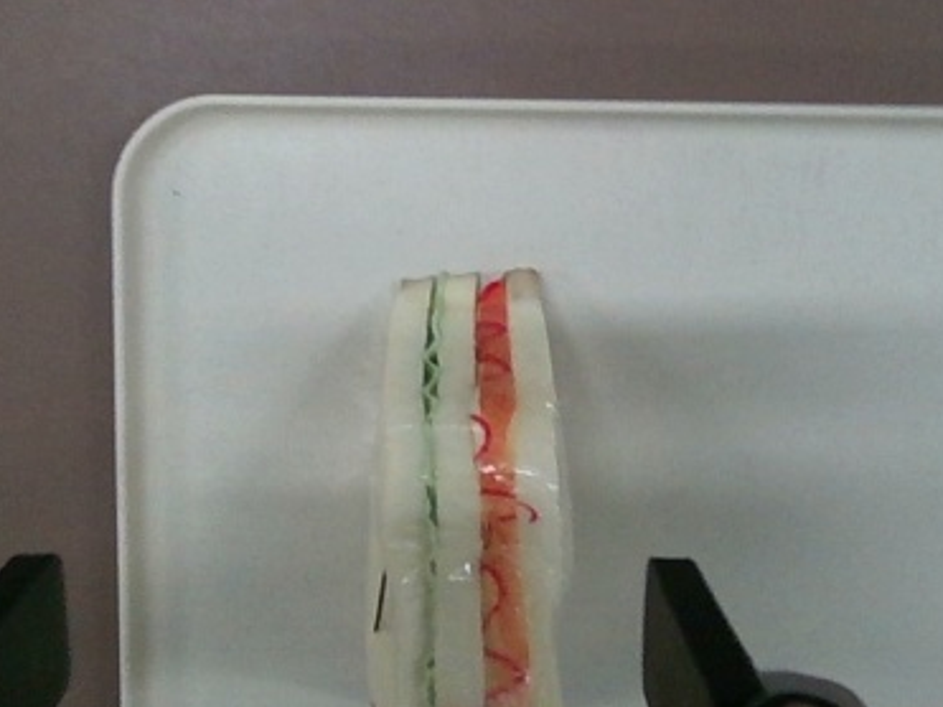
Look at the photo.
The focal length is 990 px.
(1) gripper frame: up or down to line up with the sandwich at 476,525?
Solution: Down.
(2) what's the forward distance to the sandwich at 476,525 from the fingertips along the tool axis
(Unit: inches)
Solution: 3.9 in.
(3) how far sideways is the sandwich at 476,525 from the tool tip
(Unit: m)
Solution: Right: 0.024 m.
